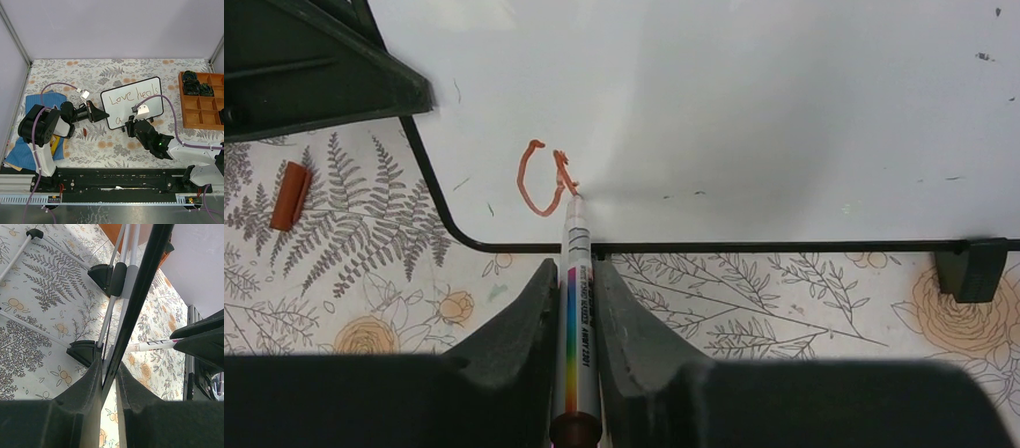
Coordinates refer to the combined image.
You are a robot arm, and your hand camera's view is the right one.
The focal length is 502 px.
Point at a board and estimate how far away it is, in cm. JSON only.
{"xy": [734, 67], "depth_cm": 17.1}
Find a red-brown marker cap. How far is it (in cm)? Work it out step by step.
Location: (293, 194)
Edge pixels: (283, 229), (301, 164)
Apparent span = √((301 − 283)² + (229 − 164)²) = 67 px
Physical span ≈ 4.1 cm
Distance = focal length × physical span ÷ apparent span = 502 × 4.1 ÷ 67 = 30.7 cm
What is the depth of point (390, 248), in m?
0.28
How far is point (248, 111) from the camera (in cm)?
19.2
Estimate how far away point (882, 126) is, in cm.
17.4
